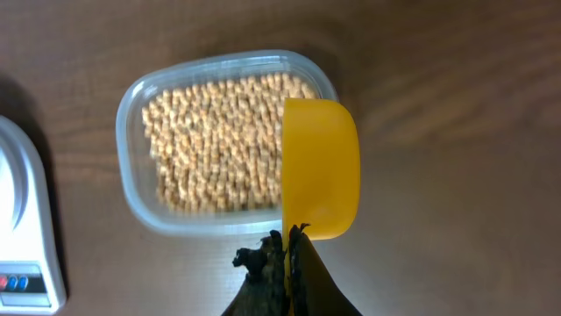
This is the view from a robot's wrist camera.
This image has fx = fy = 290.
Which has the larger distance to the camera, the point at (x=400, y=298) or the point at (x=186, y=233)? point at (x=400, y=298)
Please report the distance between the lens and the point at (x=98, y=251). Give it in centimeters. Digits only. 30.5
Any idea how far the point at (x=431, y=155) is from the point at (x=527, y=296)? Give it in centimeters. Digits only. 13.8
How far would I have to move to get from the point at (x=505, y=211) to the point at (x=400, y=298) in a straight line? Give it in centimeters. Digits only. 11.4
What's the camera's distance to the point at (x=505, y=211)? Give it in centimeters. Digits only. 23.0
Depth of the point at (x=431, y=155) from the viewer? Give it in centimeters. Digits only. 23.7
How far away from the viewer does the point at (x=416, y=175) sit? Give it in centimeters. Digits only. 24.0
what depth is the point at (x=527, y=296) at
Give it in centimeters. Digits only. 23.2
